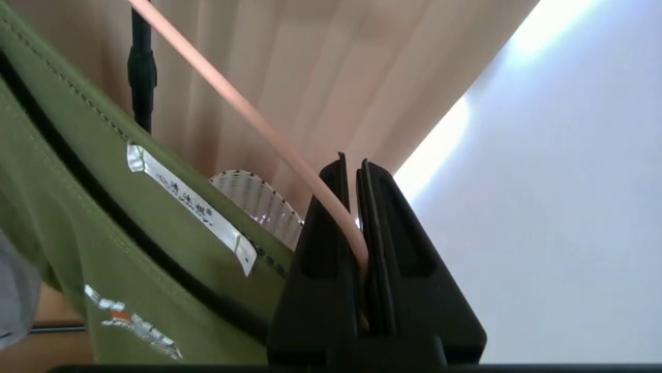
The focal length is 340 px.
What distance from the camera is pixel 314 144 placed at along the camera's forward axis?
3.225 ft

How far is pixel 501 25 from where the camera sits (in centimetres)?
71.6

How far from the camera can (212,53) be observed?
653mm

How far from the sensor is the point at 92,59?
0.617 m

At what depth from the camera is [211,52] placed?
650 millimetres

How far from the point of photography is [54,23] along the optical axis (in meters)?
0.552

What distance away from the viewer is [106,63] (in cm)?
63.3
